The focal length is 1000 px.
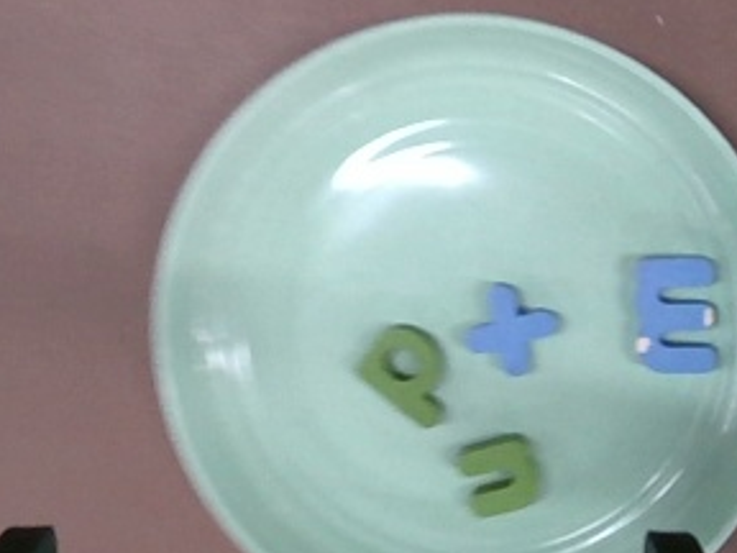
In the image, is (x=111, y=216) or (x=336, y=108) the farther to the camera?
(x=111, y=216)

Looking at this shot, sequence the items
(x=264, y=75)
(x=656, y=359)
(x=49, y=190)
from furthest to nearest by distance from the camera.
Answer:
(x=49, y=190) > (x=264, y=75) > (x=656, y=359)

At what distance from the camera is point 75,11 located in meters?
0.35

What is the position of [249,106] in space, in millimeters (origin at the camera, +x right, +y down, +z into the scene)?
(-37, -54, 313)

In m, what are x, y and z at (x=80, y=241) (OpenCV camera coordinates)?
(-0.102, -0.013, 0.357)

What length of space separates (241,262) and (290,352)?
0.04 meters

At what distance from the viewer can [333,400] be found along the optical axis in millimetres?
341

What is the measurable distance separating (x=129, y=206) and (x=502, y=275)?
5.24 inches

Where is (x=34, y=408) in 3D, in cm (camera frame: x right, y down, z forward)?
(-12.1, 4.7, 36.9)

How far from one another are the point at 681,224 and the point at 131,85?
191 millimetres

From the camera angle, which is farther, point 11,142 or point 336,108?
point 11,142

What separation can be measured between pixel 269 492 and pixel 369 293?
75 mm

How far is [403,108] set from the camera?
0.32 m

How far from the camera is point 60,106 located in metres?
0.35

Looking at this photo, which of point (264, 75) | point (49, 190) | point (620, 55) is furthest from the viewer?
point (49, 190)

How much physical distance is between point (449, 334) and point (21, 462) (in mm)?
167

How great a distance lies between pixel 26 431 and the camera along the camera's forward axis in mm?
371

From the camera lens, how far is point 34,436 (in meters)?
0.37

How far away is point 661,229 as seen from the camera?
1.013ft

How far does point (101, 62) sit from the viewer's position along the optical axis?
0.35 m

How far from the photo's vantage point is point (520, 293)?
0.32m

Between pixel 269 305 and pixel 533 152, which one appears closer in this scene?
pixel 533 152

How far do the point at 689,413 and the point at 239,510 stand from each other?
0.15 metres
